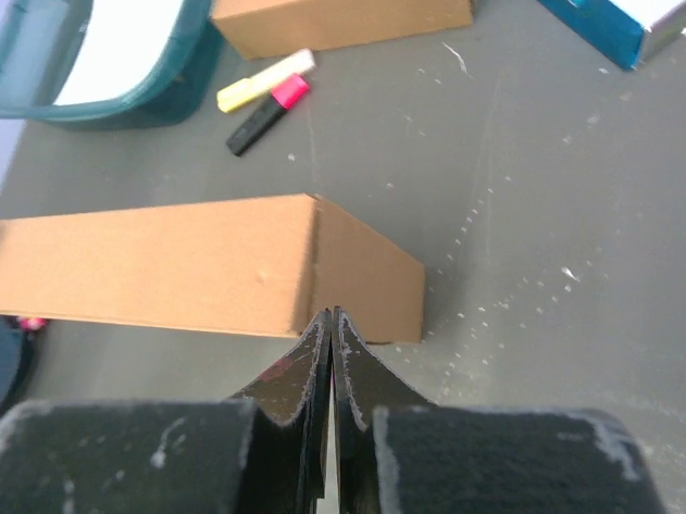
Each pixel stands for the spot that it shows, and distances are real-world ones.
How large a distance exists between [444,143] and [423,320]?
0.152 meters

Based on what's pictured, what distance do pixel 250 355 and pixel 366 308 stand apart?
0.631 feet

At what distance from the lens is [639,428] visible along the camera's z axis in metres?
0.262

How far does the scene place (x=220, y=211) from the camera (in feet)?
0.658

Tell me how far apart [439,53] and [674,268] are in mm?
261

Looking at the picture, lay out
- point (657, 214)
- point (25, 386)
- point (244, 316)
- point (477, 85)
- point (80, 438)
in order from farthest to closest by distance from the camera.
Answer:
1. point (25, 386)
2. point (477, 85)
3. point (657, 214)
4. point (244, 316)
5. point (80, 438)

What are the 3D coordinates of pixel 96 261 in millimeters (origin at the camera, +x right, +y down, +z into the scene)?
(-130, 2, 222)

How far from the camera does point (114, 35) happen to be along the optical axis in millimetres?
561

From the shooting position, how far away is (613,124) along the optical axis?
31.5 centimetres

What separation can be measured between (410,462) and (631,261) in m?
0.320

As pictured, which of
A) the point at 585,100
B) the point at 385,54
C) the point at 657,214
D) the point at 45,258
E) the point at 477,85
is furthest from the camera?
the point at 385,54

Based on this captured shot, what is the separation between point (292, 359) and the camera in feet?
0.327

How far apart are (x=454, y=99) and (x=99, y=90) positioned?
1.463 ft

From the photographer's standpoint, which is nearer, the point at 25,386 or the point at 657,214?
the point at 657,214

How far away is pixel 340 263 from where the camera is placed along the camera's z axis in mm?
203

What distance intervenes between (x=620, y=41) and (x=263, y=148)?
321 mm

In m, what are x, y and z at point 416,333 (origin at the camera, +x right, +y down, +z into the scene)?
(0.056, 0.058, 0.323)

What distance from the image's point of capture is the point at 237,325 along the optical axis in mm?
172

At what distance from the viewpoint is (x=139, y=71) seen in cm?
49.4

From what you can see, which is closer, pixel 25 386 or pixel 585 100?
pixel 585 100

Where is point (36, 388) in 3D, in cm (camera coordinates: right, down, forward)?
(-36.1, 15.5, 49.4)

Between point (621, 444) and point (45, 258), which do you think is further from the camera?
point (45, 258)

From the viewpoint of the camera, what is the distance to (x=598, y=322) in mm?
286
